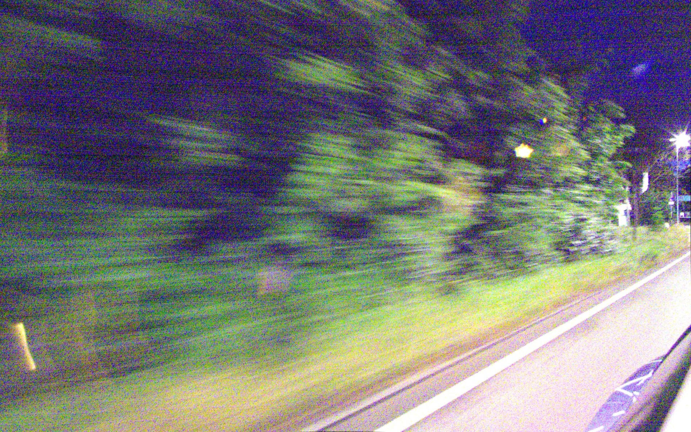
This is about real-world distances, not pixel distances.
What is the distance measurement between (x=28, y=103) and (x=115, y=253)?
286cm

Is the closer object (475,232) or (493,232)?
(493,232)

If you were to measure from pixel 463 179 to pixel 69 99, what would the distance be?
6787 mm

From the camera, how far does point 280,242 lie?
181 inches

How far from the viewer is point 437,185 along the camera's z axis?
6.48m

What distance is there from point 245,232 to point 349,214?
1.43 metres

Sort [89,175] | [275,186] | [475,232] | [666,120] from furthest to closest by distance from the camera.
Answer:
1. [666,120]
2. [475,232]
3. [275,186]
4. [89,175]

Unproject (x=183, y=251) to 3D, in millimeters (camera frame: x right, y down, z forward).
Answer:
(-2014, 486, 4556)

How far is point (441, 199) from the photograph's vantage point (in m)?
5.71

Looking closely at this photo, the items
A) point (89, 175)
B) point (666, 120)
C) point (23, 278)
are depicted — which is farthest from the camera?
point (666, 120)

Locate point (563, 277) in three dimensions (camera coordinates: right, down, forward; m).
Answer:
(4.14, 1.17, 6.65)

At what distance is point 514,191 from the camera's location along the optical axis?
368 inches

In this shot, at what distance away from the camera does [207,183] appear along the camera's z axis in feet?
19.2

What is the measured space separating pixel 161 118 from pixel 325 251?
320 cm

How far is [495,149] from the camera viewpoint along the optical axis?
8613mm

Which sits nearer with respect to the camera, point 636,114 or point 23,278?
point 23,278

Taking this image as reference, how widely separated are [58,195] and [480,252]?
250 inches

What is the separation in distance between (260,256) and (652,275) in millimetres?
9626

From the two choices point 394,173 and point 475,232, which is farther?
point 475,232

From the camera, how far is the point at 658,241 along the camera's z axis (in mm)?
12239

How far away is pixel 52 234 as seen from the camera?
3369 millimetres

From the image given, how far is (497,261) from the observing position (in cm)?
694

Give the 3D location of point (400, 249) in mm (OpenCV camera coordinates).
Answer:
(882, 529, 5272)
